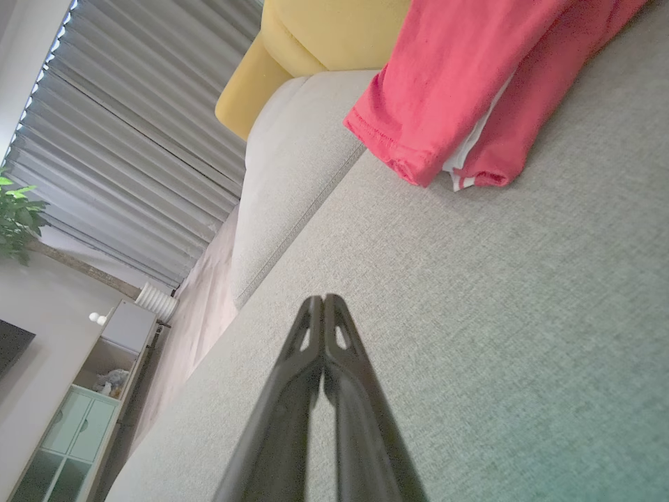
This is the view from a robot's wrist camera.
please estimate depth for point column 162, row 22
I'd say 290.8 cm.
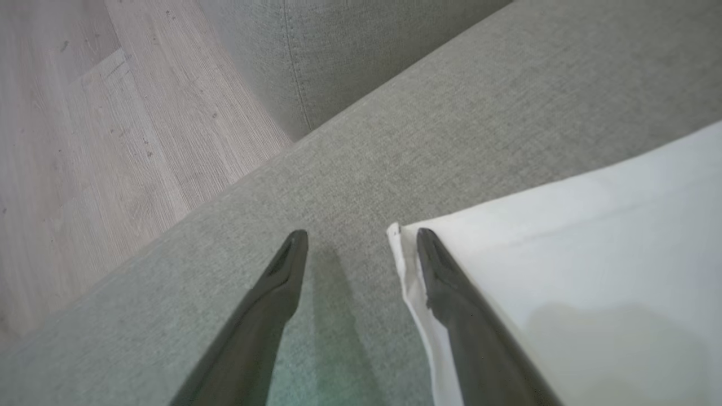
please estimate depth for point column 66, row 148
I'd say 60.2 cm.
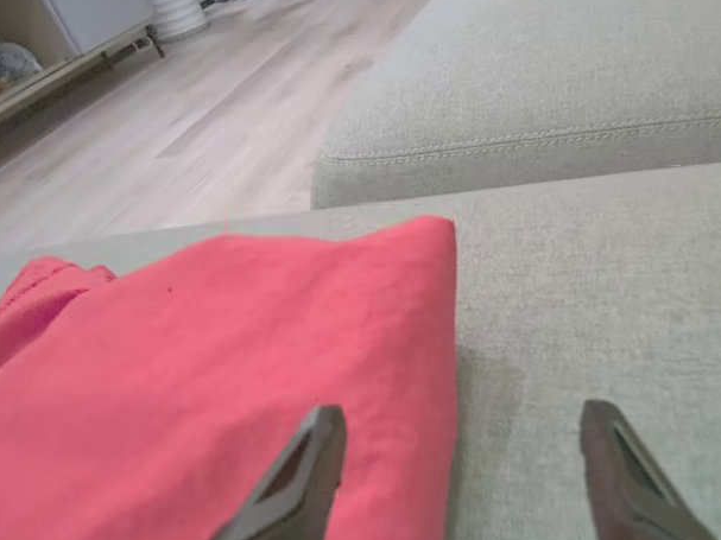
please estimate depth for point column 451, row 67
I'd say 54.5 cm.
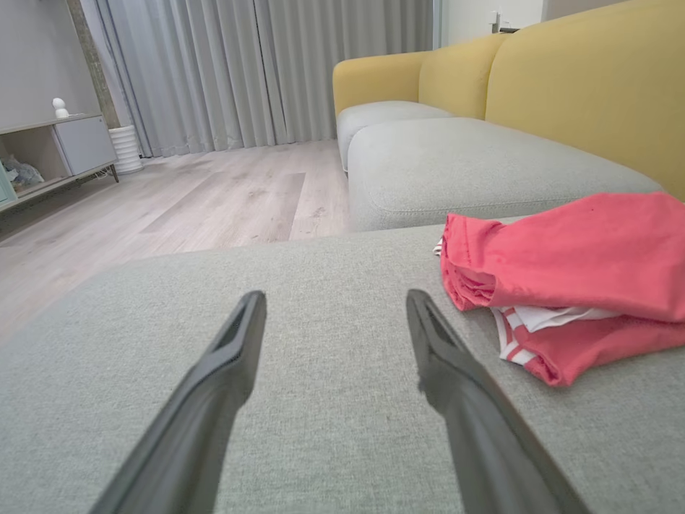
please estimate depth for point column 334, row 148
I'd say 299.8 cm.
